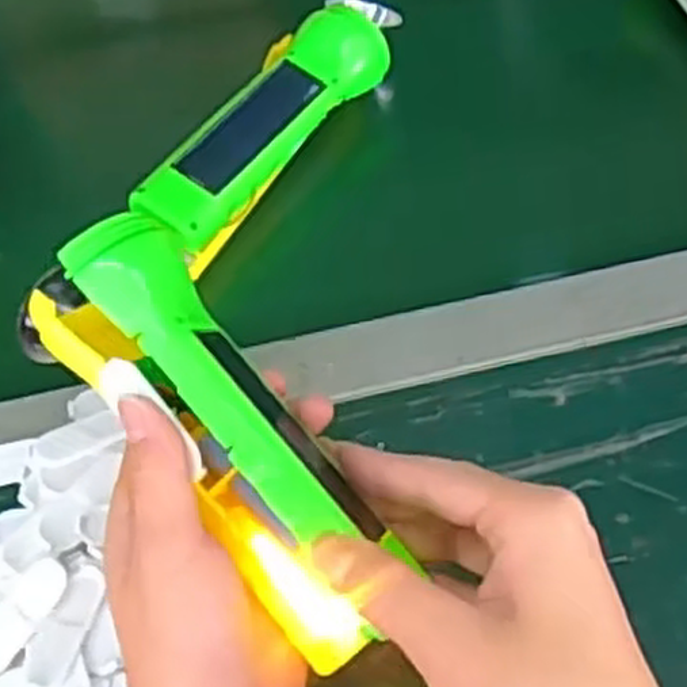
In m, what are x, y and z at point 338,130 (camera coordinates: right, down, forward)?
(-0.003, -0.119, 0.579)

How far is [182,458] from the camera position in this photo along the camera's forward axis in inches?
13.23

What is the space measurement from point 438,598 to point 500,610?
1.9cm

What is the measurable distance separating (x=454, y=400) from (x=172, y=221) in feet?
0.522

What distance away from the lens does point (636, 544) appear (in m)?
0.407

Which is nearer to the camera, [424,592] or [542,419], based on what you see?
[424,592]

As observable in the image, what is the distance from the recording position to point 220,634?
317 mm

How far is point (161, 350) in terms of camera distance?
338 mm

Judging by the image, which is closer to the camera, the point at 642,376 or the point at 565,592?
the point at 565,592

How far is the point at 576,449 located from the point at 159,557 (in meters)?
0.193

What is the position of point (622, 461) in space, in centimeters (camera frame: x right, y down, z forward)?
(11.6, 4.9, 42.6)

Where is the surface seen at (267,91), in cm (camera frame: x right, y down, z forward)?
(-3.9, -13.0, 53.7)

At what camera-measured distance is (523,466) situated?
1.413 ft

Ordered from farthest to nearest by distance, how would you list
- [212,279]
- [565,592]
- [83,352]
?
[212,279], [83,352], [565,592]

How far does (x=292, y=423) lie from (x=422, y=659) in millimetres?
98

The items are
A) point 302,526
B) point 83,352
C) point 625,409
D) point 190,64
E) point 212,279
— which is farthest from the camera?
point 190,64

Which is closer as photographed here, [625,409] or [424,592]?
[424,592]

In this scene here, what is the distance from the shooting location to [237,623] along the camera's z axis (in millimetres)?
324

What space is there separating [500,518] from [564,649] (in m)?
0.044

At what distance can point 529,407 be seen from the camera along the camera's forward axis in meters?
0.445

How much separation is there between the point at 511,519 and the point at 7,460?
0.813 feet

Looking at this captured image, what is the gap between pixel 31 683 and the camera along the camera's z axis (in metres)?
0.384

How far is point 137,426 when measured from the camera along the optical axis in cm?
33.6
